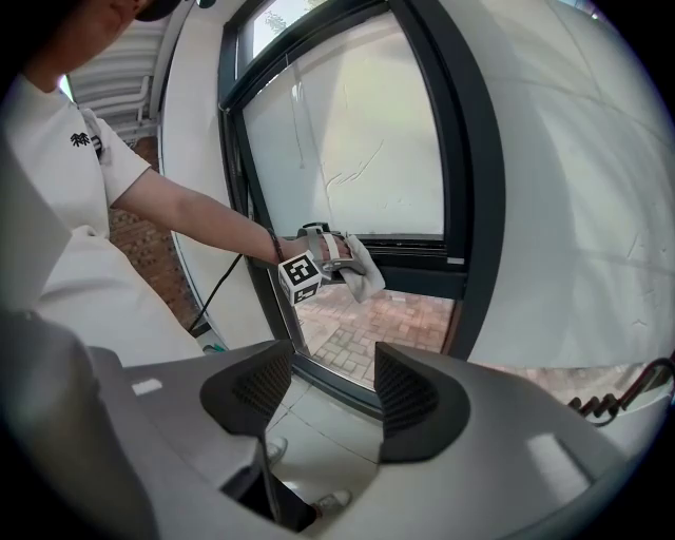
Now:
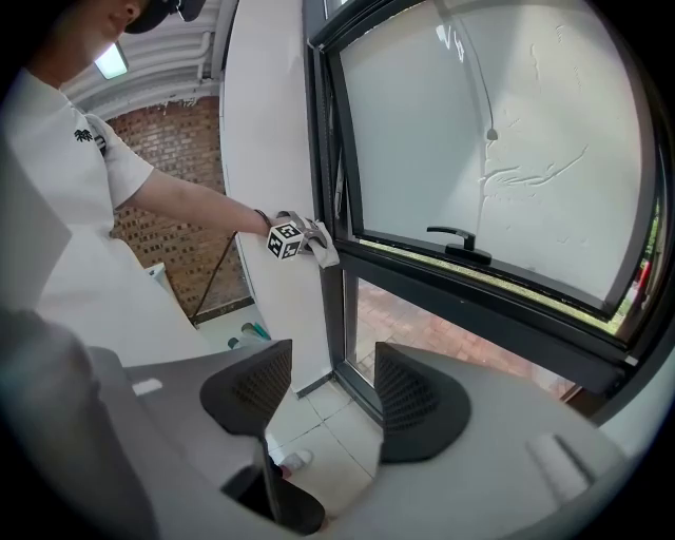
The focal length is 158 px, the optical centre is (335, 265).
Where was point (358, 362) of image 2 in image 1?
[312, 354]
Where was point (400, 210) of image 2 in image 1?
[290, 219]
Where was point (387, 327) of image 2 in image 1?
[335, 321]
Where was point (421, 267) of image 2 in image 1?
hidden
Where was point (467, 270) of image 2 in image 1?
hidden
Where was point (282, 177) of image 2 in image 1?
hidden
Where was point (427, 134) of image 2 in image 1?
[293, 167]
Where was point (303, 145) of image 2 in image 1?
[222, 185]
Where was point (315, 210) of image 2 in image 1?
hidden
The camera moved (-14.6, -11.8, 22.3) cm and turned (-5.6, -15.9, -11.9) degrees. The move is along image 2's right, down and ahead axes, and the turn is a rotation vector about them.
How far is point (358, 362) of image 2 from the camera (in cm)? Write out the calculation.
In image 1: (312, 354)
Lens distortion: too large to triangulate
Depth by eye: about 109.9 cm
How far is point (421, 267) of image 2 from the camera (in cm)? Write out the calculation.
In image 1: hidden, so can't triangulate
Depth by eye: about 31.7 cm
